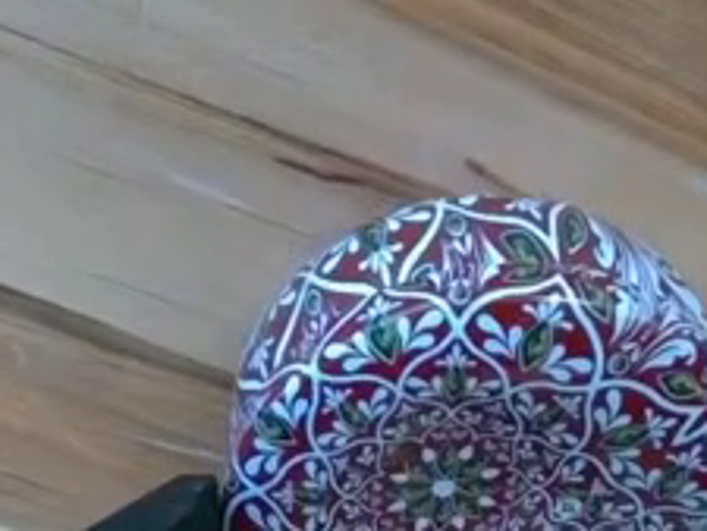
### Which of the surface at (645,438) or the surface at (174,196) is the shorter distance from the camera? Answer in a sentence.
From the camera's viewpoint, the closer of the surface at (645,438) and the surface at (174,196) is the surface at (645,438).

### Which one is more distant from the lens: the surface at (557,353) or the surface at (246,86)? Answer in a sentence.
Comparing the surface at (557,353) with the surface at (246,86), the object at greater depth is the surface at (246,86).

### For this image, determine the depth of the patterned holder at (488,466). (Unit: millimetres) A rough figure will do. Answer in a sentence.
The camera sees the patterned holder at (488,466) at a depth of 102 millimetres.

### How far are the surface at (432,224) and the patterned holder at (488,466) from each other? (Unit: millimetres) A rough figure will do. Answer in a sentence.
The distance from the surface at (432,224) to the patterned holder at (488,466) is 25 millimetres.

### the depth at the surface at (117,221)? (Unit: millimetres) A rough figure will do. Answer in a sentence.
From the look of it, the surface at (117,221) is 135 millimetres from the camera.

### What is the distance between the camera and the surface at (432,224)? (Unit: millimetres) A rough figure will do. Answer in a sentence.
From the lens, the surface at (432,224) is about 104 millimetres away.

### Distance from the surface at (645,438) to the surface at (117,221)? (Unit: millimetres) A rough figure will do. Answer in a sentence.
The segment joining the surface at (117,221) and the surface at (645,438) has a length of 73 millimetres.

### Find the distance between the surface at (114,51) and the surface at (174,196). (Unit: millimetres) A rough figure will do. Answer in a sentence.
The distance from the surface at (114,51) to the surface at (174,196) is 19 millimetres.

